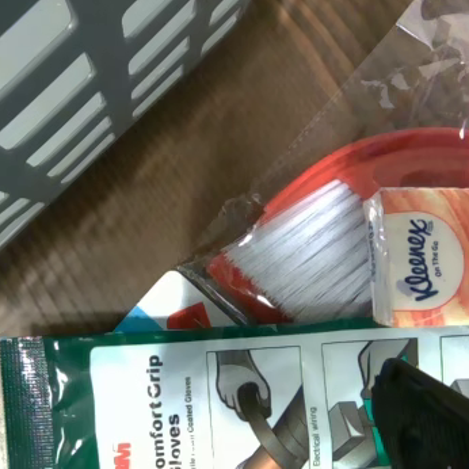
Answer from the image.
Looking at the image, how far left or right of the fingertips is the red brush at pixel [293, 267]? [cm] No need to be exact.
5 right

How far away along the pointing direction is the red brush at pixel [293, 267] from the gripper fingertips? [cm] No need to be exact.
10

